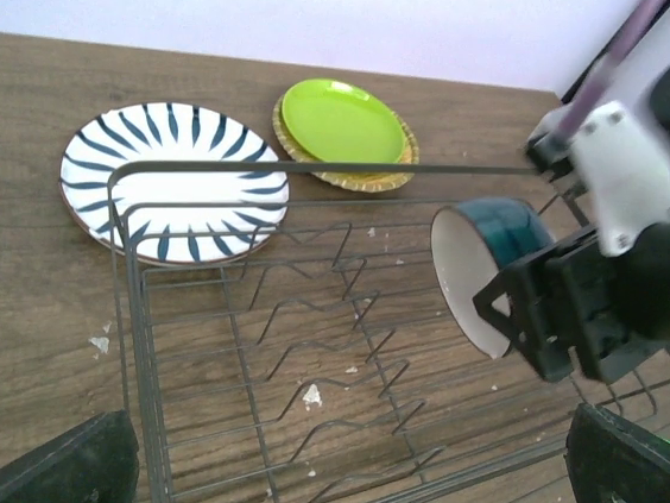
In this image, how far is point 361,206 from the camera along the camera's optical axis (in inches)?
20.21

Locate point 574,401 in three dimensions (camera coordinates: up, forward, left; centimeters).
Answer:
(-14.8, 44.5, -23.6)

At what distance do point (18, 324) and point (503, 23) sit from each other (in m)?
0.711

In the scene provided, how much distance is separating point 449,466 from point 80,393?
283 millimetres

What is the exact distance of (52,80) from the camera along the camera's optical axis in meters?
0.483

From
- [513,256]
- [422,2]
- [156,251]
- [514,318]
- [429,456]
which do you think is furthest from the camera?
[422,2]

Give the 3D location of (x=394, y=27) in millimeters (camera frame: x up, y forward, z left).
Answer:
(306, 643, -83)

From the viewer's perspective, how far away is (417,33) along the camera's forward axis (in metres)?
0.661

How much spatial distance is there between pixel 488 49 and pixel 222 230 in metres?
0.539

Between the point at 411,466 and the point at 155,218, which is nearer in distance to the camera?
the point at 411,466

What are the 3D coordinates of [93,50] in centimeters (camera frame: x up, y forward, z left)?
(22.3, 52.9, 26.9)

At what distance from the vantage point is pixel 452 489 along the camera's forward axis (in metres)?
0.345

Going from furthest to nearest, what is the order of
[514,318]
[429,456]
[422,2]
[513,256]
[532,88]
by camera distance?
[532,88] > [422,2] > [429,456] > [513,256] > [514,318]

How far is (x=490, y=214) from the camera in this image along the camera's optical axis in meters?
0.301

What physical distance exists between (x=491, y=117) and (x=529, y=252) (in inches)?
19.49

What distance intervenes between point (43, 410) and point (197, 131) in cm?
29.8

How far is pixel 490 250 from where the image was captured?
11.30 inches

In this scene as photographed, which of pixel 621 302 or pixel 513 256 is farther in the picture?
pixel 513 256

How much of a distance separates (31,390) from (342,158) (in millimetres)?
358

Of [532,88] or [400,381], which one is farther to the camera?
[532,88]

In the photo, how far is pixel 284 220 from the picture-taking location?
18.41 inches

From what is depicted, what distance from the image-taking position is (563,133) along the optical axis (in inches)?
8.49

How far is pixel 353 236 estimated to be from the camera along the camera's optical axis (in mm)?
484
